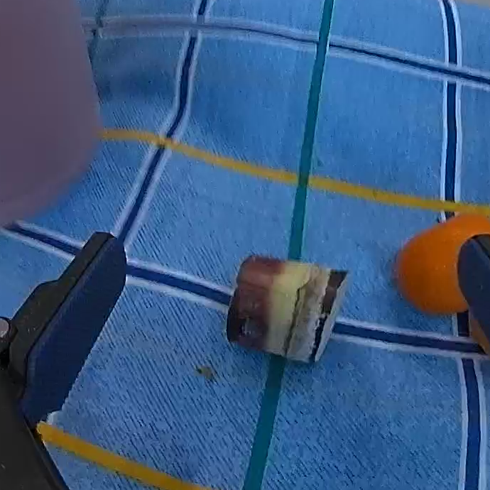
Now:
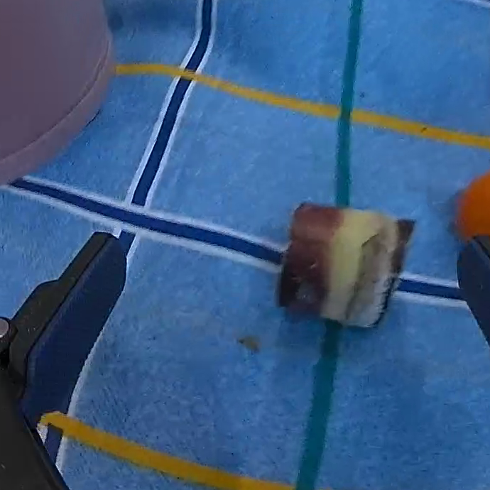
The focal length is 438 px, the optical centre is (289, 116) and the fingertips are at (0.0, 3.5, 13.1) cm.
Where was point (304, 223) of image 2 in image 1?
[250, 271]
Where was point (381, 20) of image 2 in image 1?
[339, 95]
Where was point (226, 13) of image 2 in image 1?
[200, 88]
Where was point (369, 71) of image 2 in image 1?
[327, 141]
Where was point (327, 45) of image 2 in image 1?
[289, 117]
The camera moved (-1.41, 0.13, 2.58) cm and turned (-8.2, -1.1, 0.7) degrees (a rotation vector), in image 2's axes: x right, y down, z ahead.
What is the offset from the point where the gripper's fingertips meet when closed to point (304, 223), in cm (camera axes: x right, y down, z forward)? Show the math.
In image 1: (250, 271)
Lens distortion: small
Without the rotation = (250, 271) rotated by (8.2, 1.1, -0.7) degrees = (261, 204)
Disparity in x = 261 − 304 = -43 px
Pixels from centre = 261 − 289 = -28 px
Depth = (focal length × move right − pixels from centre × move ahead) / disparity = (438 × (-1.41) − (-28) × 2.58) / (-43) = (-617.58 − (-72.24)) / (-43) = -545.34 / (-43) = 12.7 cm
Right of the camera = (x − centre x) × depth / focal length = (304 − 289) × 12.7 / 438 = 0.4 cm
Down from the camera = (y − centre y) × depth / focal length = (223 − 116) × 12.7 / 438 = 3.1 cm
From the fingertips = (right, down, depth) − fingertips = (0.4, 3.1, 12.7) − (0.0, 3.5, 13.1) = (0.4, -0.4, -0.4) cm
If I closed now, would that point be between the fingertips? yes
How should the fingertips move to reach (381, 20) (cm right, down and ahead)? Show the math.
In image 1: (339, 95)
Lens distortion: too large to triangulate
Depth by eye ≈ 20.7 cm
Right of the camera ≈ 4.5 cm
Down from the camera ≈ -4.7 cm
From the fingertips = (right, down, depth) − fingertips = (4.5, -4.7, 20.7) − (0.0, 3.5, 13.1) = (4.5, -8.2, 7.6) cm
If I closed now, would that point be between the fingertips? no
